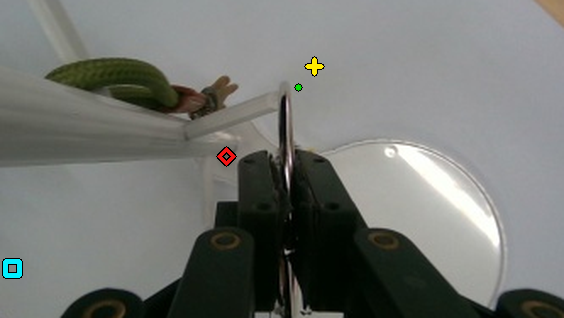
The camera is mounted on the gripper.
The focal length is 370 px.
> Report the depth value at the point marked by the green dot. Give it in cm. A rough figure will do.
29
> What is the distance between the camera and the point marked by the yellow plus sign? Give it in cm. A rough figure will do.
29
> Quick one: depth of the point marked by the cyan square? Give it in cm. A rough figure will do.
31
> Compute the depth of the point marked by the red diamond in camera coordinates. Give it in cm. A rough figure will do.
28
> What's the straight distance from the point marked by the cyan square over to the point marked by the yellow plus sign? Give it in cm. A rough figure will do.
32
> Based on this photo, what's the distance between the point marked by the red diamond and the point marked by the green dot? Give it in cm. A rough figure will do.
8
